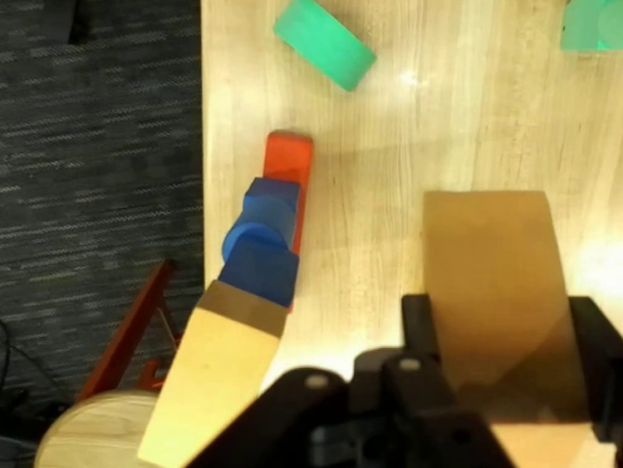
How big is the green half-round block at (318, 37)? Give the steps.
Physical size ≈ 7.7 cm
Edges: (284, 9), (363, 74)
Apparent size = √((363 − 284)² + (74 − 9)²) = 102 px
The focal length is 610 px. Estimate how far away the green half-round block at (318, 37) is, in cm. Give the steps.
Depth = focal length × physical size / apparent size = 610 × 7.7 / 102 = 46.0 cm
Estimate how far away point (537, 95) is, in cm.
53.6
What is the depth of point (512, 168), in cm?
55.4
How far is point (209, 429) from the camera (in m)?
0.26
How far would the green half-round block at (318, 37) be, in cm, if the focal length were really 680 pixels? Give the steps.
Depth = focal length × physical size / apparent size = 680 × 7.7 / 102 = 51.3 cm
